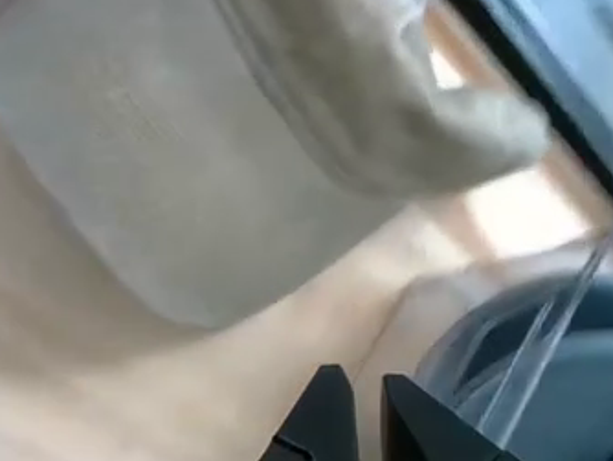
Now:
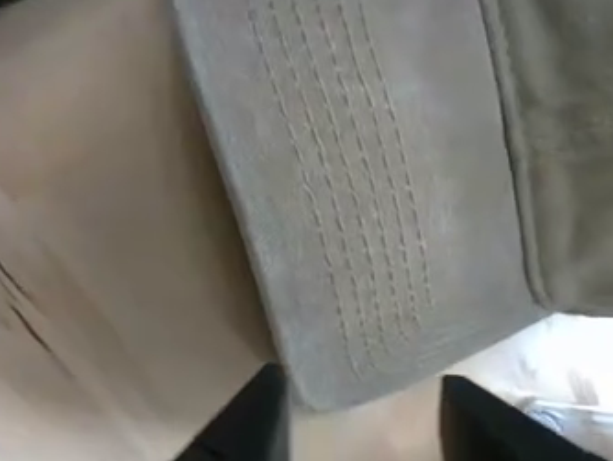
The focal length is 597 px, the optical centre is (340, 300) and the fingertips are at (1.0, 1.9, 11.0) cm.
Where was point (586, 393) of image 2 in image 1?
[482, 252]
